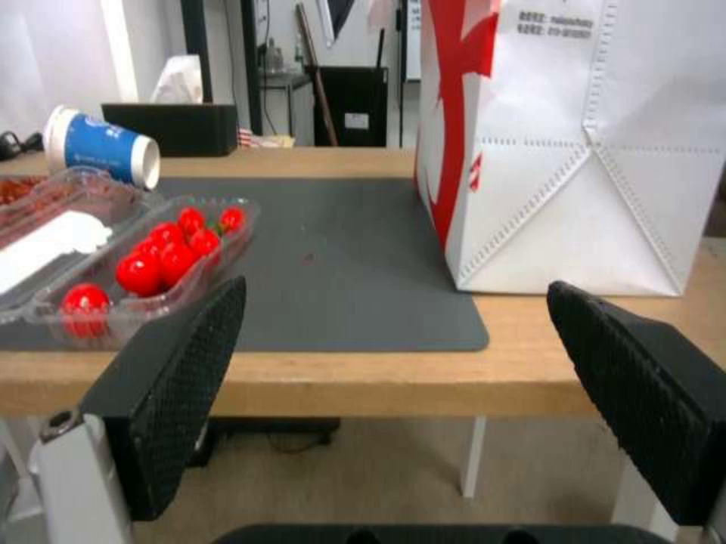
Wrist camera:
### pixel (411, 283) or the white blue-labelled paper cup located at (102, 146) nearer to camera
Pixel (411, 283) is nearer.

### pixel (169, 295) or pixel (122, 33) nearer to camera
Pixel (169, 295) is closer.

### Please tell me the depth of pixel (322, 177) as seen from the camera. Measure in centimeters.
It's about 62.3 cm away.

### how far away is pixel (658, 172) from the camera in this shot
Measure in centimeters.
It's roughly 27.0 cm from the lens.

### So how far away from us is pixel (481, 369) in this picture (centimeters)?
It's roughly 23.2 cm from the lens.

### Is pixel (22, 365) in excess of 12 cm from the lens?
yes

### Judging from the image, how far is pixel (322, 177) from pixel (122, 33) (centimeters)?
Roughly 50.1 cm.

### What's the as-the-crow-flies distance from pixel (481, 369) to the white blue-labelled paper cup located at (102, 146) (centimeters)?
Around 54.4 cm.

